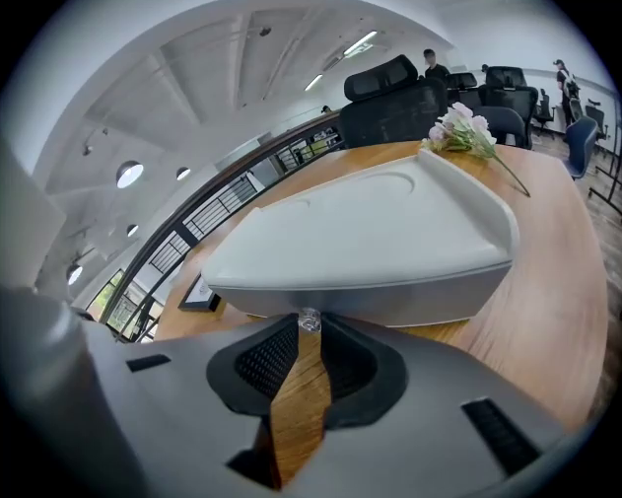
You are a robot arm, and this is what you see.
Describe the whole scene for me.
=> A wide, rounded view shows a wooden table in an office-like room, with a white box-like object on it and a gripper in the foreground. A stem of pale pink flowers lies on the table behind the white object. Dark office chairs and a couple of people can be seen in the background.
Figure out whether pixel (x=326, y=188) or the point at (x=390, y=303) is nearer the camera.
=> That's the point at (x=390, y=303).
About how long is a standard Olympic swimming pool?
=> An Olympic swimming pool is 50 metres long.
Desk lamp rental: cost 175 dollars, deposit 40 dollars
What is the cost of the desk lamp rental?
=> The desk lamp rental costs 175 dollars.
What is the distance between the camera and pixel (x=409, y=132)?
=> The depth is 44.2 centimetres.
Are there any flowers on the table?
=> Yes, there are some flowers on the table.
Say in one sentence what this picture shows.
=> It shows a gripper in front of a white box-like object on a wooden table, with flowers and office chairs beyond it.
